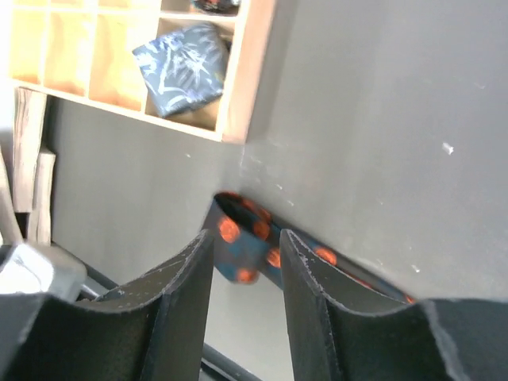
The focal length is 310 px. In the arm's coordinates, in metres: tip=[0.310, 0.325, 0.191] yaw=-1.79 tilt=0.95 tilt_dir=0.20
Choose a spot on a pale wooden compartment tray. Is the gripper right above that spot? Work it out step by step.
Pale wooden compartment tray: at (73, 45)
Going straight down, the gripper lands at: (337, 209)
Error right in the image ≈ -0.356 m
Error up in the image ≈ 0.213 m
Image right, in the arm's axes = (cos(yaw), sin(yaw)) = (cos(-1.79), sin(-1.79)) = (-0.217, -0.976)
Image up, in the arm's axes = (-sin(yaw), cos(yaw)) = (0.976, -0.217)
Move = error right * image right + error up * image up = -0.356 * (-0.217, -0.976) + 0.213 * (0.976, -0.217) = (0.285, 0.301) m
Goal = tip + move = (0.310, 0.325) + (0.285, 0.301) = (0.595, 0.626) m
Length of the move = sqrt(0.285^2 + 0.301^2) = 0.415 m
Lined up (within 0.02 m)? 0.415 >= 0.02, so no
